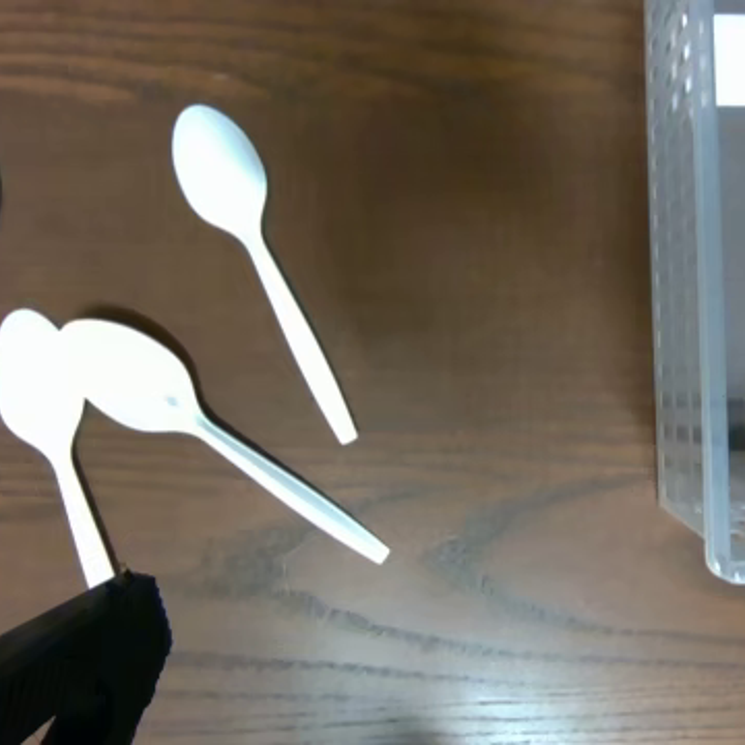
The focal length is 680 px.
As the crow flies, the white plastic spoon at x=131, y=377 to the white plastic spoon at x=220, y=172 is 9.9 centimeters.
